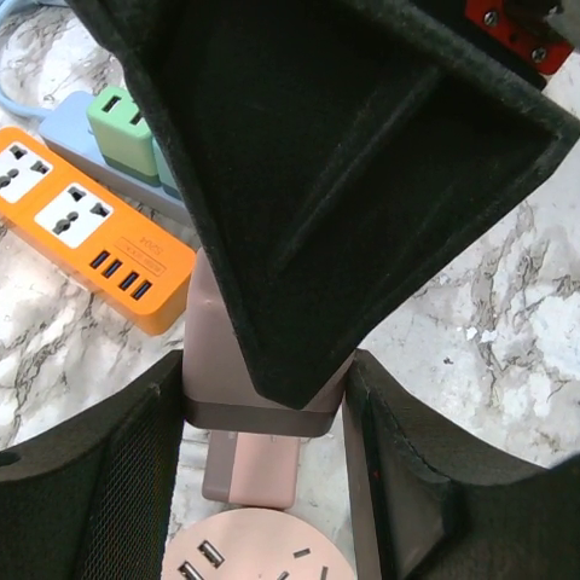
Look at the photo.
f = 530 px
If the camera turned toward the orange power strip and badly overshot, from which edge of the view would the orange power strip leave, left or right?
Answer:
right
Suppose someone nudged the plug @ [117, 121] farther from the gripper. In the camera's view, would it shift right or left?
Answer:
left
Coming at the orange power strip from the side opposite the gripper: is that from the right or left in the image?
Answer:
left
Sorting detections by x descending, would the plug come after or before an object sitting exactly at the image centre?
Answer:
after
